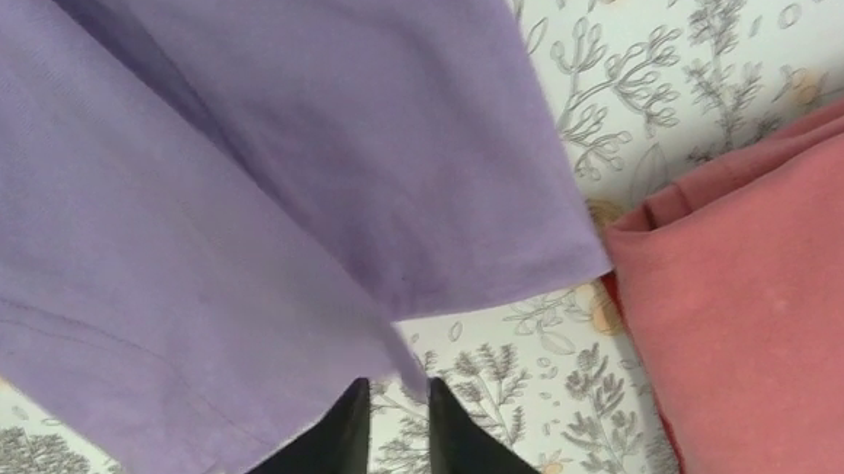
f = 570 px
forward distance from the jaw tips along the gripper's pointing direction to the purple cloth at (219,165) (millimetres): 67
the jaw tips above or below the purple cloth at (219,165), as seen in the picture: below
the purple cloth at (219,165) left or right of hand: left
